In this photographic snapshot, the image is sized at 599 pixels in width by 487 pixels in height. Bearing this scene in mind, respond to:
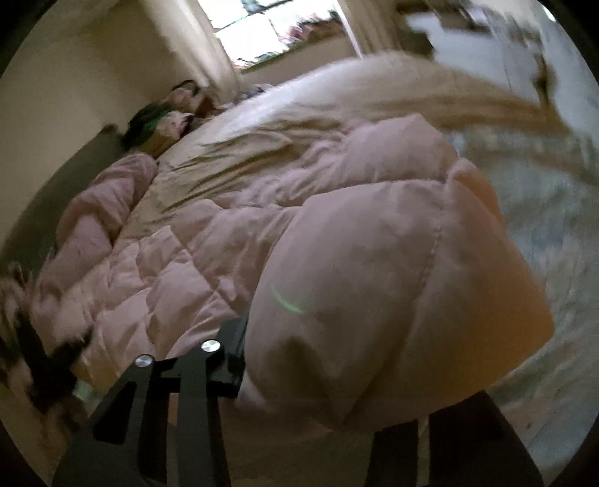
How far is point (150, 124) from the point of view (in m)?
1.435

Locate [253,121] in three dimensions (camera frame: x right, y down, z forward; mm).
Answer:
(-180, -496, 814)

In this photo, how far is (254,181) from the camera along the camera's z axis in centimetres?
47.0

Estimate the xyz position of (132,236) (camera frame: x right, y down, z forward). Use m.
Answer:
(-0.598, -0.034, 0.674)

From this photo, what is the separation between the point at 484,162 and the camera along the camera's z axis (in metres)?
0.234

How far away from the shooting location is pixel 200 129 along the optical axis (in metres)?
1.421

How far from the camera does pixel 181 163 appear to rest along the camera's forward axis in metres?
0.976

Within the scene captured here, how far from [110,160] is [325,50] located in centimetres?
238.8

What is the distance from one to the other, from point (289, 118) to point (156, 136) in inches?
59.31

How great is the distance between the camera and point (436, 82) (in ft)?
1.488

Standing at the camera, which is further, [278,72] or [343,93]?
[278,72]

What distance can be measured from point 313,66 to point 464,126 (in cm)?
242.7

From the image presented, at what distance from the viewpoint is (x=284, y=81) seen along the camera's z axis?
208.4cm

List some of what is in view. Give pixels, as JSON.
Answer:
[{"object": "bed", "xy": [543, 210]}]

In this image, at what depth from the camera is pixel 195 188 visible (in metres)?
0.617

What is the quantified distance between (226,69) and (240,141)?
76.51 inches

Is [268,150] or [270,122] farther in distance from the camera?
[270,122]

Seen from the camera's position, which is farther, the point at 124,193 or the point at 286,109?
the point at 124,193
